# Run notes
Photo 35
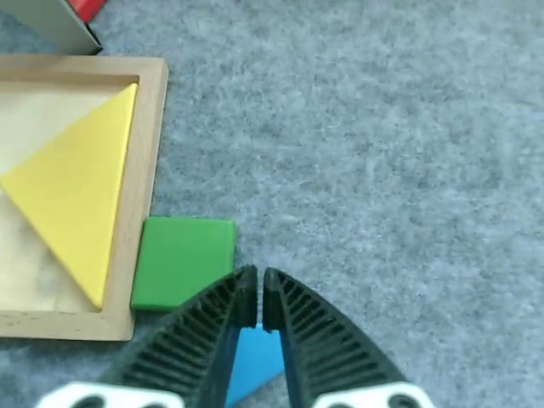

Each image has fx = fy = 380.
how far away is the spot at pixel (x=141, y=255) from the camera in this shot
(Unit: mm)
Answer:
Approximately 146 mm.
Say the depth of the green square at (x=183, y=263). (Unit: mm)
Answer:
About 144 mm from the camera.
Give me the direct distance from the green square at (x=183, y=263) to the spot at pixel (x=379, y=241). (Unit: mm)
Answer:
That's roughly 78 mm.
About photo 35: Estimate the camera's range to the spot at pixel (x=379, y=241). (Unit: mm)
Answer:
About 156 mm from the camera.
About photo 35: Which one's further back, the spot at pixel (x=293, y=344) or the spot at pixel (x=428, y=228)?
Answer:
The spot at pixel (x=428, y=228) is the farther one.
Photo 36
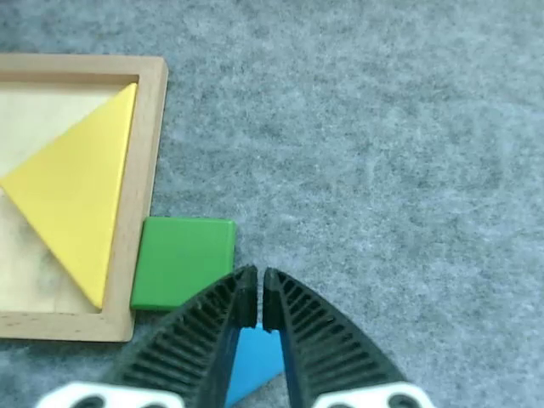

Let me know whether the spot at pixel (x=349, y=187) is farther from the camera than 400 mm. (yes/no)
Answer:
no
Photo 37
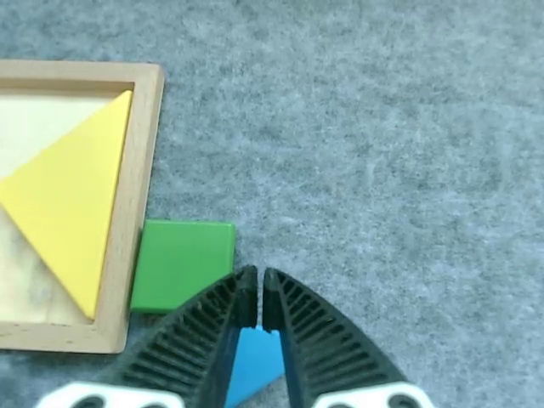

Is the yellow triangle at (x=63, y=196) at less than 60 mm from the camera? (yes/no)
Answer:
no
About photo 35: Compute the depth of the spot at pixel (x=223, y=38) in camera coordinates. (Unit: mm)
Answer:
It's roughly 186 mm from the lens.
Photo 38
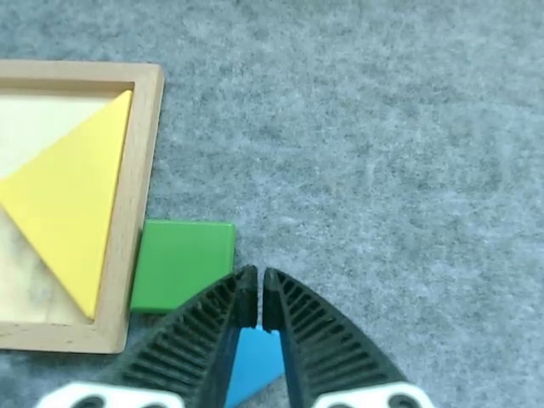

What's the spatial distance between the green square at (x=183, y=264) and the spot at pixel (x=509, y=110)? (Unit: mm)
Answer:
roughly 157 mm
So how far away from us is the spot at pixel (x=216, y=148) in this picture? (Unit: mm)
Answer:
That's 169 mm.
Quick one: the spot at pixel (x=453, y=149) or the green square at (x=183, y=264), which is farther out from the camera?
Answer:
Probably the spot at pixel (x=453, y=149).
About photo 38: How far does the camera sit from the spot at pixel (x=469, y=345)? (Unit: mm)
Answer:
144 mm or so.
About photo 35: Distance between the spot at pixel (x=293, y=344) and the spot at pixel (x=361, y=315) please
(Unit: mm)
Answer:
Around 64 mm, point to point.
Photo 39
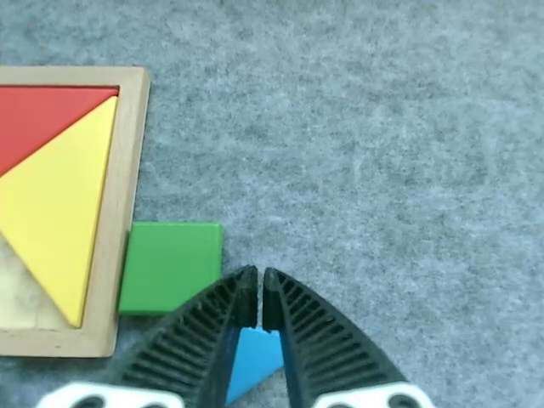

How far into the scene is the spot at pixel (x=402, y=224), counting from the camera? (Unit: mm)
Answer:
Looks like 158 mm.
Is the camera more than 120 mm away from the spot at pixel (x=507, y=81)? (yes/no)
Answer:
yes
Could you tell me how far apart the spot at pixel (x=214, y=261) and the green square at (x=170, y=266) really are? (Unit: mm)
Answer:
I get 16 mm.
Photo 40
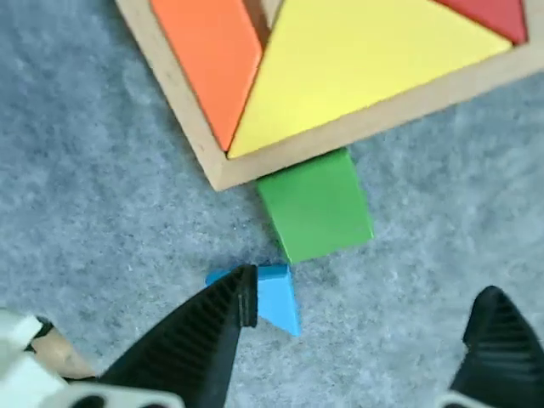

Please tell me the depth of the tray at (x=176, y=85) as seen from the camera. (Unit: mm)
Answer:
Maybe 123 mm.
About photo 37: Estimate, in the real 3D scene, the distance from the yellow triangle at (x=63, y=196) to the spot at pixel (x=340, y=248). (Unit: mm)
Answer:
Approximately 112 mm.
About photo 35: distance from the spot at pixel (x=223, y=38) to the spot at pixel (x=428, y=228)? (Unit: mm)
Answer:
Straight line: 129 mm.
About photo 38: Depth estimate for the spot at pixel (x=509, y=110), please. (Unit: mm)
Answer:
About 174 mm from the camera.
